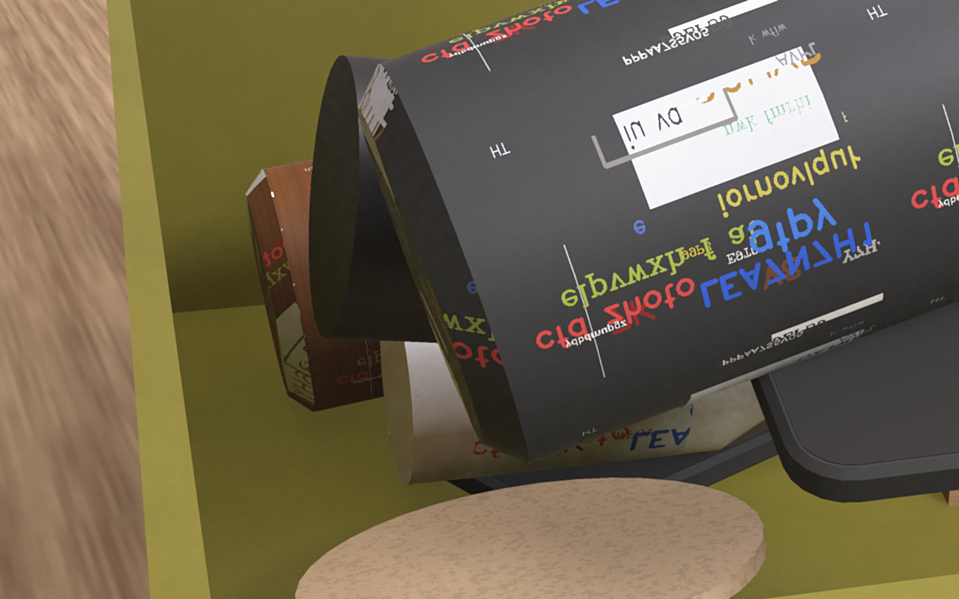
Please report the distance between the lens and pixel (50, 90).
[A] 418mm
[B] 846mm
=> B
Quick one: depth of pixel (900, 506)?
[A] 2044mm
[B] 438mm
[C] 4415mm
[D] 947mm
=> B
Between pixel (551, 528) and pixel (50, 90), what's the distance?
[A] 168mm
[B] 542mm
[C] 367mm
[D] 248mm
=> B
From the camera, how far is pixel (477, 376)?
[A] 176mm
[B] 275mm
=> B
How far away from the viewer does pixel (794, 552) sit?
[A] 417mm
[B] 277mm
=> A
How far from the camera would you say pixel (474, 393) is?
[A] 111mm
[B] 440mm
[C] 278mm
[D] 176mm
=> C
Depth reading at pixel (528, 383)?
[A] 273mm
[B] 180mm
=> A
